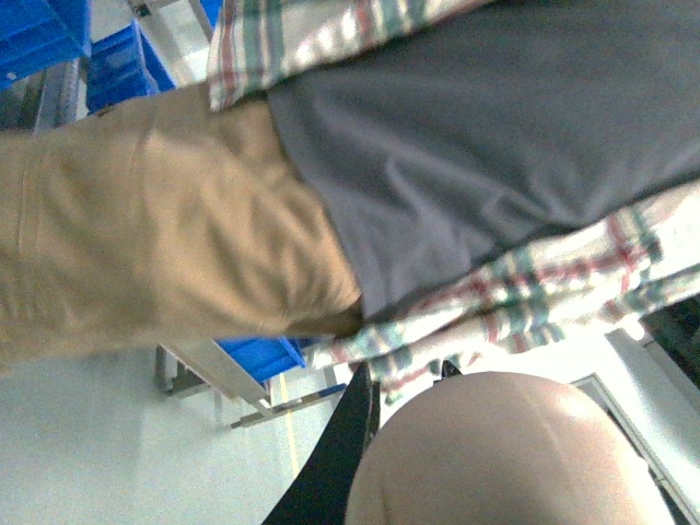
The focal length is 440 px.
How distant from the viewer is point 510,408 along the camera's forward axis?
73 millimetres

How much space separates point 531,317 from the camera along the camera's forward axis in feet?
1.069

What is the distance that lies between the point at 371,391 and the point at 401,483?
0.090 feet

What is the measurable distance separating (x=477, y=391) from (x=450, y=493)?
0.062ft

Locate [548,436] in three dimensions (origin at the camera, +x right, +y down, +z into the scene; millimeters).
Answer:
(29, 25, 68)

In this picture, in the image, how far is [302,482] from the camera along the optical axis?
0.243ft

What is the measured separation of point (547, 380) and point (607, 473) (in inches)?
0.81

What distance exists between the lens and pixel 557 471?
64 millimetres

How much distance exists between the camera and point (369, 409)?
3.41 inches

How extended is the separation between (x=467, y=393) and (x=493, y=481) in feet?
0.055

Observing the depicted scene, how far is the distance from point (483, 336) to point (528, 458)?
27.4cm

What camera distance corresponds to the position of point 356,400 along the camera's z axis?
0.088 m

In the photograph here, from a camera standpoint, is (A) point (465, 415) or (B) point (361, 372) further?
(B) point (361, 372)

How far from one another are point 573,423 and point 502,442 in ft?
0.039

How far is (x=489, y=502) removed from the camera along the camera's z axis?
6.3 cm

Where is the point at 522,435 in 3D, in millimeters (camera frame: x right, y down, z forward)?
(25, 25, 68)

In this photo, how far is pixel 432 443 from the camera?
73mm

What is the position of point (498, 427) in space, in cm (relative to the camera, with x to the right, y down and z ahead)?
(2.2, 2.5, 7.1)

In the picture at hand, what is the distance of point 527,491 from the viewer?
2.48 inches
